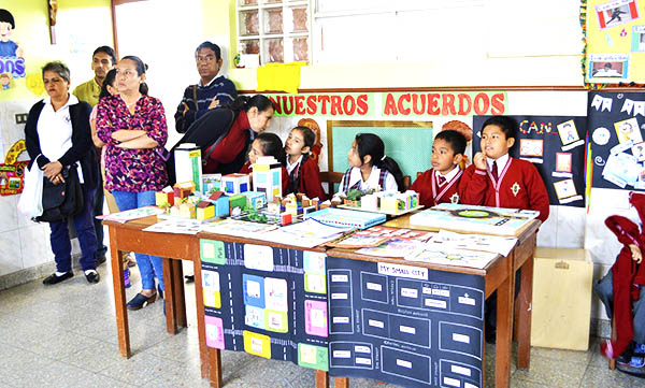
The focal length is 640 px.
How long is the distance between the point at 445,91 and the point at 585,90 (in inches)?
31.0

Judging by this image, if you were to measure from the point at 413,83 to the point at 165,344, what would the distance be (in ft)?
7.05

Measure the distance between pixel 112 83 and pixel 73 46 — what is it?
2.44 ft

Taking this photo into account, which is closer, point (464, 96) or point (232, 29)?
point (464, 96)

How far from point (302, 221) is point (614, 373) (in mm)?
1713

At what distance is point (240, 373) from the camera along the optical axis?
10.6 ft

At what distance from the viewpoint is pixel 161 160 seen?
4215 mm

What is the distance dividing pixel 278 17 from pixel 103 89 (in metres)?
1.46

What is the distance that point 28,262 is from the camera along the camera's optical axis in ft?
16.2

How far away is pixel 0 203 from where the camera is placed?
15.4 feet

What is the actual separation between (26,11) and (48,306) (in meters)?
2.20

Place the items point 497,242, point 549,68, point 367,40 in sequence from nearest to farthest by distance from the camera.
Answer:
1. point 497,242
2. point 549,68
3. point 367,40

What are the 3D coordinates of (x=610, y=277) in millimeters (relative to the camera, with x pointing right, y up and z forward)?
(1438, -419, 3188)

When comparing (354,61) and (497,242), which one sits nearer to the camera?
(497,242)

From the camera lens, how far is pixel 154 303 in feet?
14.1

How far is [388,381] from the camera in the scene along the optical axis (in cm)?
264

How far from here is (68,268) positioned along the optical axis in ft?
16.2

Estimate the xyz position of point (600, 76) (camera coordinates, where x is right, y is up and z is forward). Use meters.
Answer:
(1.47, 0.62, 3.37)

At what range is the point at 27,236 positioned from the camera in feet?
16.1

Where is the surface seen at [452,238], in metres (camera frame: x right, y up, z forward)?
(0.55, -0.19, 2.71)

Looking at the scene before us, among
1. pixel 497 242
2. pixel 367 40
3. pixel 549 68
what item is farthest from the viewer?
pixel 367 40

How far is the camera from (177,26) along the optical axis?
5109 mm

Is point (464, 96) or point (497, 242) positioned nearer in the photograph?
point (497, 242)
